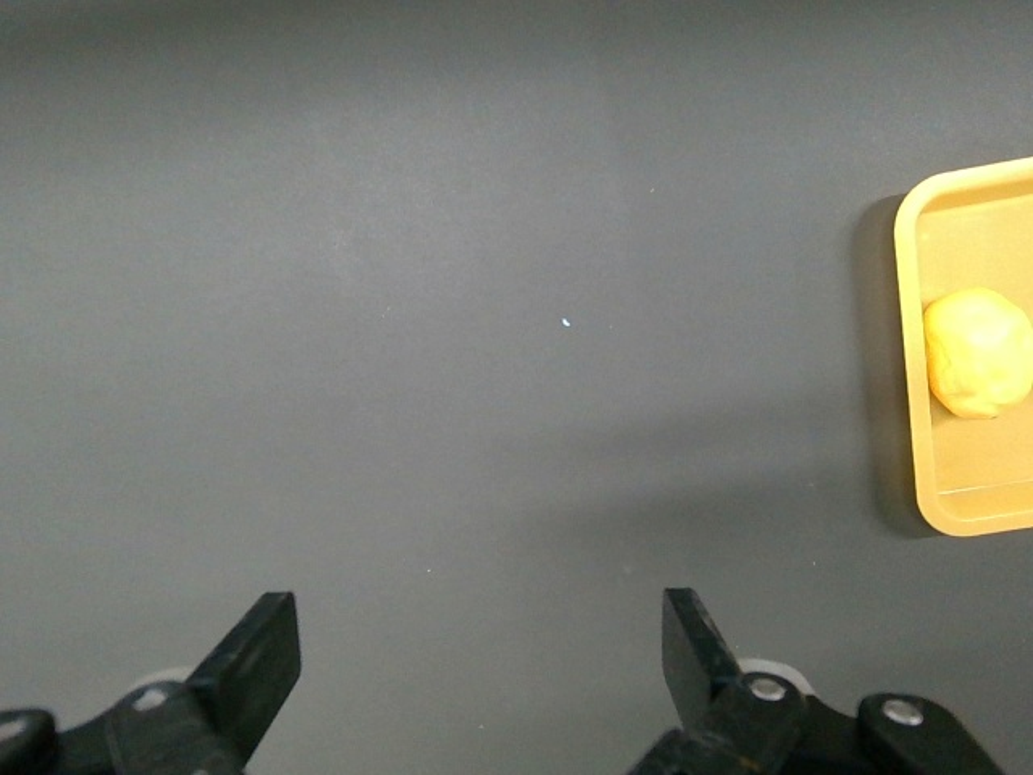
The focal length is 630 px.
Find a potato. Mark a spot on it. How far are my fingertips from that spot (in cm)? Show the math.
Where the fingertips would meet: pixel (482, 631), depth ≈ 16.4 cm
Potato: pixel (975, 351), depth ≈ 42.4 cm
Ahead = object depth - fingertip depth = 42.4 - 16.4 = 26.0 cm
Right of the fingertips ≈ 32.1 cm
Down from the fingertips ≈ -9.2 cm
Straight-line distance = √(ahead² + right² + down²) = √(26.0² + 32.1² + (-9.2)²) = 42.3 cm
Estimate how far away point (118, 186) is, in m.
0.463
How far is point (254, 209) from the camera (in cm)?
46.2
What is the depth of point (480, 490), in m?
0.483
